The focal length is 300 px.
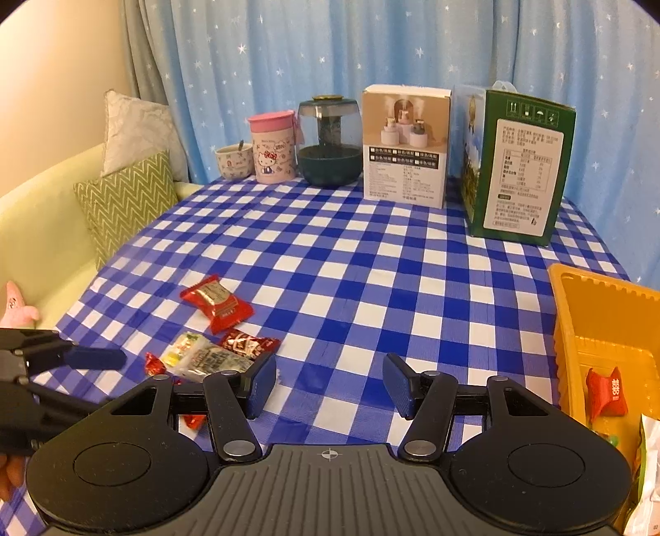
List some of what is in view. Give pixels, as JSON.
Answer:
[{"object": "orange basket", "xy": [569, 313]}, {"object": "red packet", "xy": [606, 392]}]

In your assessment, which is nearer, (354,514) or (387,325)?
(354,514)

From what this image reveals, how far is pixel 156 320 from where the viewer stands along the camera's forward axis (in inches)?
12.02

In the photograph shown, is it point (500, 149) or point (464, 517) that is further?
point (500, 149)

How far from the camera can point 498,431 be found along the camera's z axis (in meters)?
0.06

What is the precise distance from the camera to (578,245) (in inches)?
14.12

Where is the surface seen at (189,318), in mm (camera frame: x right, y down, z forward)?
(-148, 35, 307)

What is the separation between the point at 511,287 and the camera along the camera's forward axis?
301 mm

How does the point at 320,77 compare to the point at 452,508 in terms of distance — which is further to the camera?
the point at 320,77

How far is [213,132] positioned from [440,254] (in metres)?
1.07

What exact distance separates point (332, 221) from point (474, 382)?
29.8 cm

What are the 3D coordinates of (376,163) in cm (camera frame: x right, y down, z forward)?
(7.6, -18.9, 45.5)

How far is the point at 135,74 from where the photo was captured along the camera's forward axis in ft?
3.34

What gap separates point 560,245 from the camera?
1.177 feet

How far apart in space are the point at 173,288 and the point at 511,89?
52.5 centimetres

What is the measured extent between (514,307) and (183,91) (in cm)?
134.4

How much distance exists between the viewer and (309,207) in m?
0.48

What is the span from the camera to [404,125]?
1.306 feet
